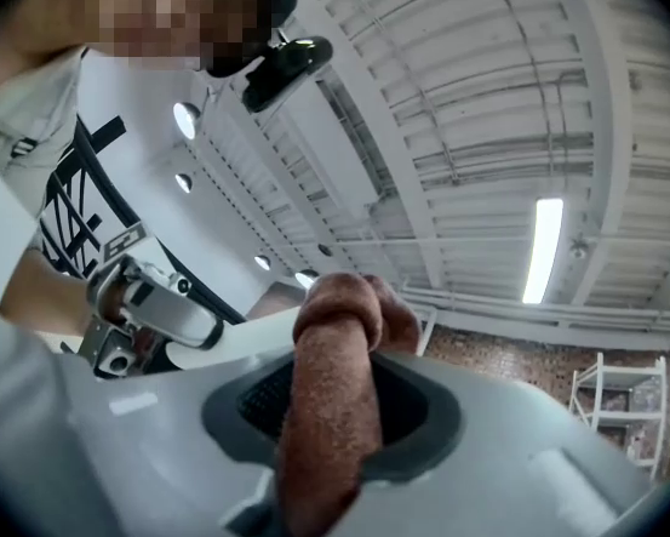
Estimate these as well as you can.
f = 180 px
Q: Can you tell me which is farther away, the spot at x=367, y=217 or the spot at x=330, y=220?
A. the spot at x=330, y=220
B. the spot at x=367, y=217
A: A. the spot at x=330, y=220
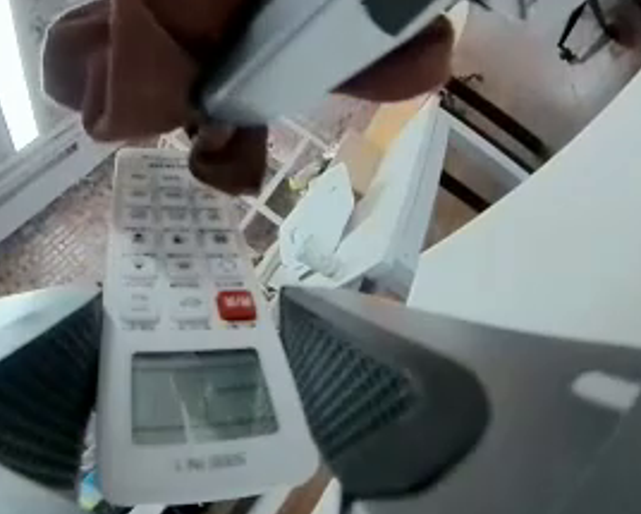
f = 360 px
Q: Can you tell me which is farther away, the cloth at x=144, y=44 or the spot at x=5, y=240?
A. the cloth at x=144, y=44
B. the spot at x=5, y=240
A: B. the spot at x=5, y=240
